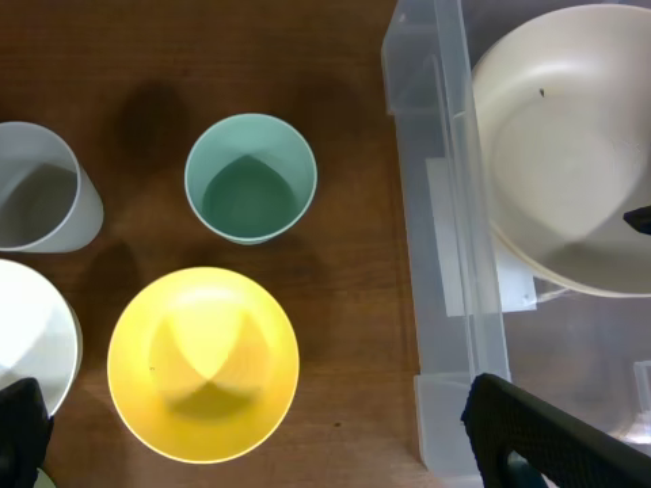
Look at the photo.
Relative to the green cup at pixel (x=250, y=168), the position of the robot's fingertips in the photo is lower.
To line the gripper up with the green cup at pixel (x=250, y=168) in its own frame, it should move 0.8 centimetres left and 2.2 centimetres down.
